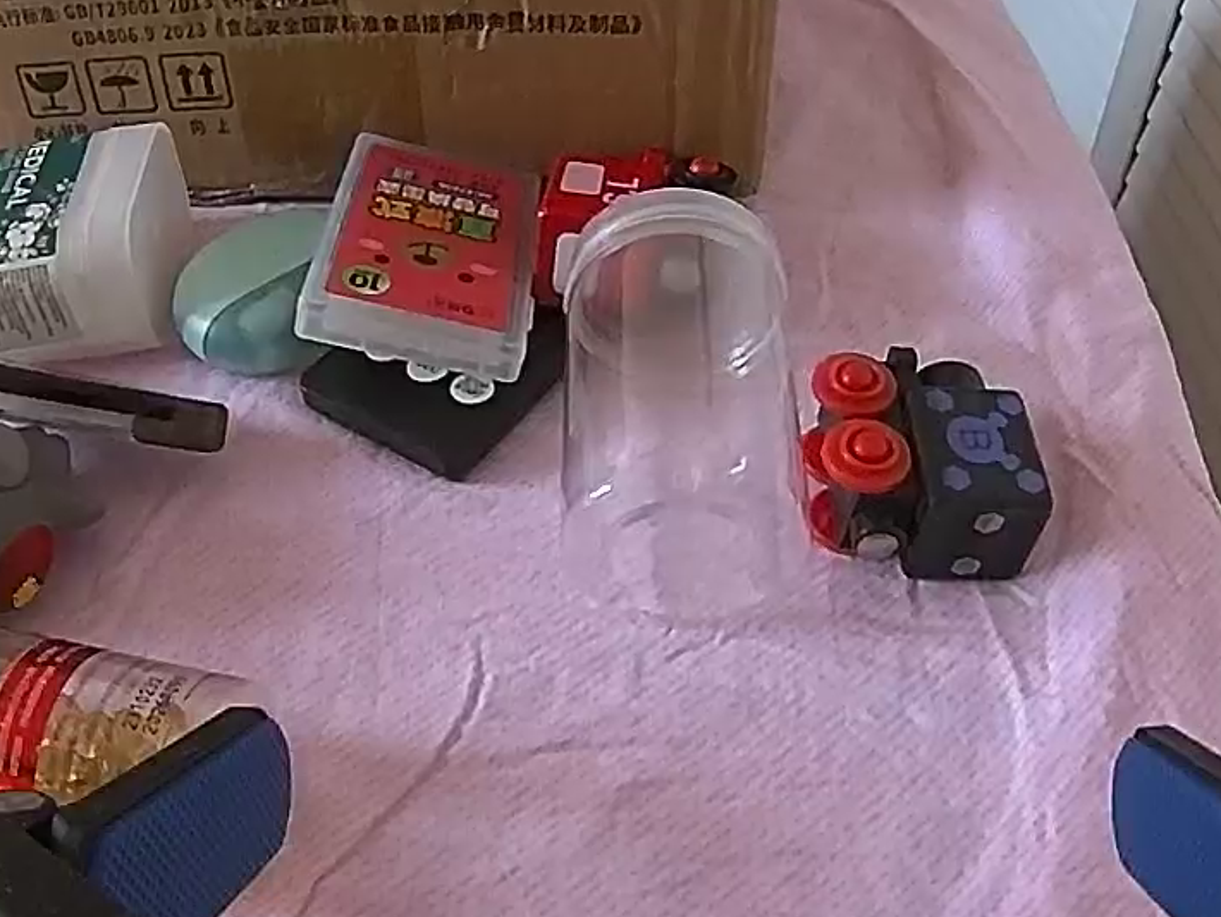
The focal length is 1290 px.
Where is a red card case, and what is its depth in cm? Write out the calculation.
Location: (430, 269)
Edge pixels: (326, 227), (534, 300)
Span in pixels = √((534 − 326)² + (300 − 227)²) = 220 px
Physical span ≈ 5.6 cm
Depth = focal length × physical span / span in pixels = 1290 × 5.6 / 220 = 32.8 cm
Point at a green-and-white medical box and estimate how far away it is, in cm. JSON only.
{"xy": [35, 250], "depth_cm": 28.7}
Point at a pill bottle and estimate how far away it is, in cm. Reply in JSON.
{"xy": [7, 697], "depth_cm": 19.8}
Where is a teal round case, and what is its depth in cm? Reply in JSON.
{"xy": [250, 293], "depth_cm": 30.8}
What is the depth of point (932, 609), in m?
0.280
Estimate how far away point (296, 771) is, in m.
0.242
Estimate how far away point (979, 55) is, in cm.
44.2
